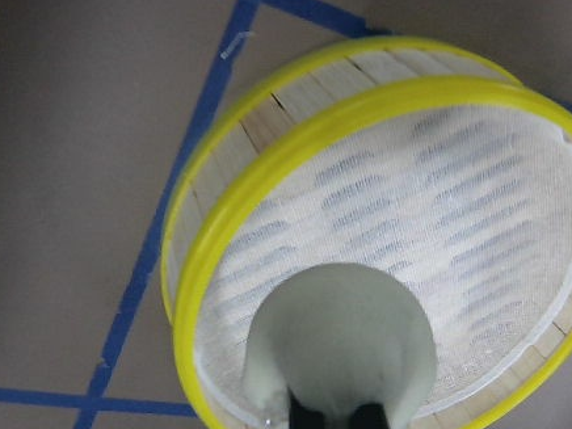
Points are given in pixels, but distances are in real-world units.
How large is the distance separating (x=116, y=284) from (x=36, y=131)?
88 mm

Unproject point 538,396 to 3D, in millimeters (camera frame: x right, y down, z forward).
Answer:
(190, 137, 460)

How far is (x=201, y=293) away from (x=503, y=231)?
170 mm

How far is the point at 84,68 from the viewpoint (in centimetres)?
24.8

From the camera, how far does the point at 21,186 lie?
26.7cm

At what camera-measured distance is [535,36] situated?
30.0 cm

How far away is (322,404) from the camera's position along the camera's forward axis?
0.463ft

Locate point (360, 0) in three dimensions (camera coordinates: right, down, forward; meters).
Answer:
(0.033, -0.095, 0.266)

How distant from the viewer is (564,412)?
481 millimetres

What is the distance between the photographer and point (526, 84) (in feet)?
1.028

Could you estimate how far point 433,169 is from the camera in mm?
288

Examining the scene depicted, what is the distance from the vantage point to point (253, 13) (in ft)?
0.839

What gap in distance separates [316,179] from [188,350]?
92mm

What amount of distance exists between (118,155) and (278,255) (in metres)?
0.086

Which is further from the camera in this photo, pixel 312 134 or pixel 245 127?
pixel 245 127

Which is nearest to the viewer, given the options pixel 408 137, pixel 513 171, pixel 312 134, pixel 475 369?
pixel 312 134

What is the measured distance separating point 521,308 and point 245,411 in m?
0.169

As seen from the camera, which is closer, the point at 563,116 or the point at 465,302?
the point at 563,116

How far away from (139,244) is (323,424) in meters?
0.184

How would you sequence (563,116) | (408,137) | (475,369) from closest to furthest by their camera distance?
(563,116)
(408,137)
(475,369)

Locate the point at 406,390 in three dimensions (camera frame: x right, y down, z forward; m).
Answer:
(0.030, 0.044, 0.152)

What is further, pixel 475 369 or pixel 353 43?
pixel 475 369

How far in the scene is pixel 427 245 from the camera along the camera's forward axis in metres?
0.313
